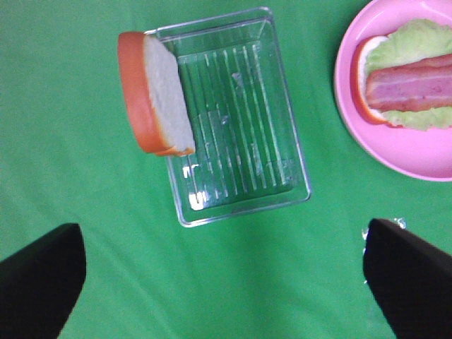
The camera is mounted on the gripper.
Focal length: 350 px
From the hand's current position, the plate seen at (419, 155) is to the right.
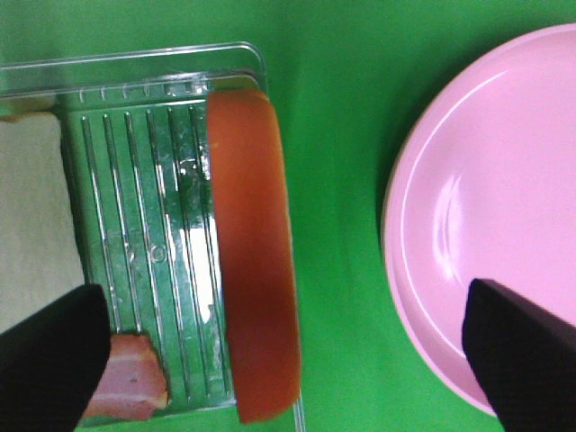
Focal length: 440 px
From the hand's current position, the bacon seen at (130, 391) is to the left.
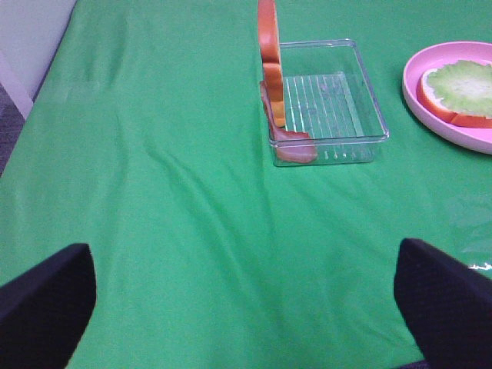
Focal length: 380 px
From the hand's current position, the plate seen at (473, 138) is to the right.
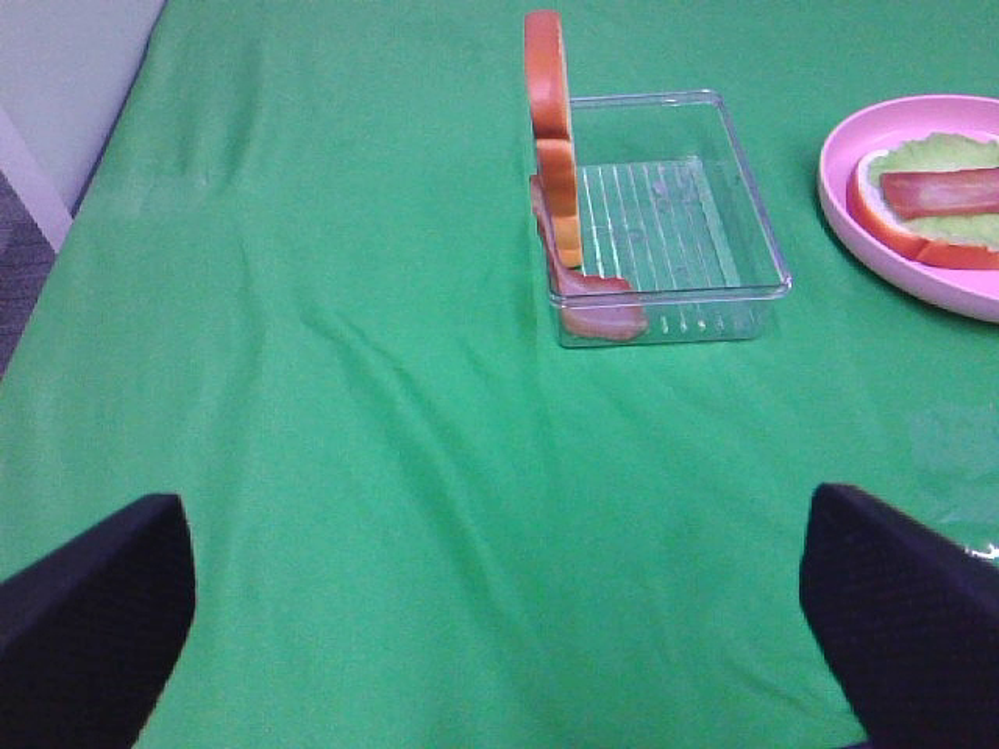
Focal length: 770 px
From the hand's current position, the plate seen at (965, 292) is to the right.
